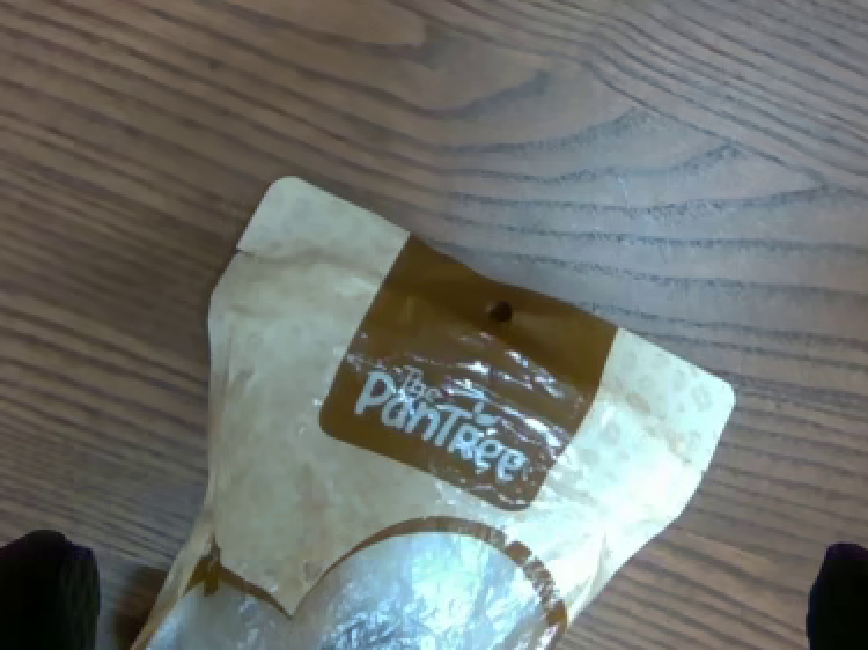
- Quick sanity check: is the PanTree pouch closer than 3 inches to the end effector tips?
- No.
